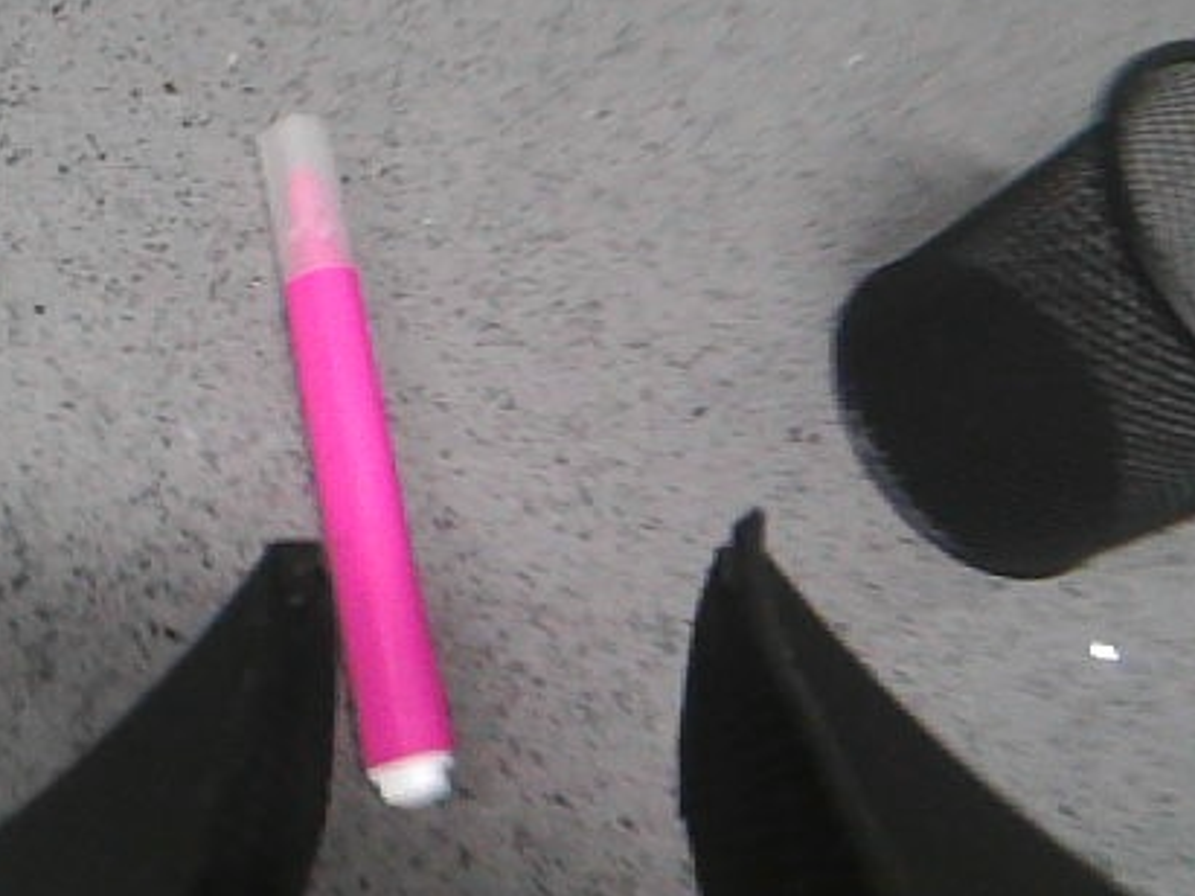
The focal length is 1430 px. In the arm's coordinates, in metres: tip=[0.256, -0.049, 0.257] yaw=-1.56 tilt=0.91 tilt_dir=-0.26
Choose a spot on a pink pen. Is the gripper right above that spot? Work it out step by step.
Pink pen: pixel (396, 688)
Where the gripper would land: (192, 847)
Gap right in the picture ≈ 0.030 m
Gap up in the picture ≈ 0.026 m
Picture right, in the arm's axes = (cos(yaw), sin(yaw)) = (cos(-1.56), sin(-1.56)) = (0.011, -1.000)
Picture up, in the arm's axes = (-sin(yaw), cos(yaw)) = (1.000, 0.011)
Move = gap right * picture right + gap up * picture up = 0.030 * (0.011, -1.000) + 0.026 * (1.000, 0.011) = (0.026, -0.030) m
Goal = tip + move = (0.256, -0.049) + (0.026, -0.030) = (0.282, -0.079) m
Distance to move = sqrt(0.026^2 + (-0.030)^2) = 0.040 m
Lined up (within 0.02 m)? 0.040 >= 0.02, so no
